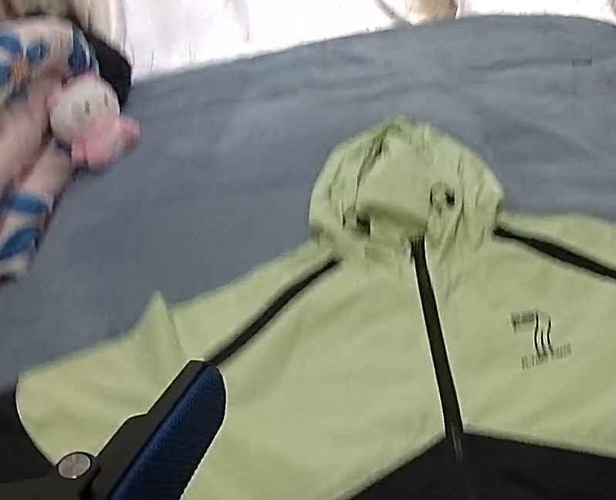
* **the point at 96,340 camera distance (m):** 0.58
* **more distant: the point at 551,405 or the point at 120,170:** point at 120,170
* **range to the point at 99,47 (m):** 1.17
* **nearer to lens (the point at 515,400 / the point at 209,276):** point at 515,400
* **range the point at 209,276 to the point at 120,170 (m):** 0.43
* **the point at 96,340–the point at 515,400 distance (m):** 0.51
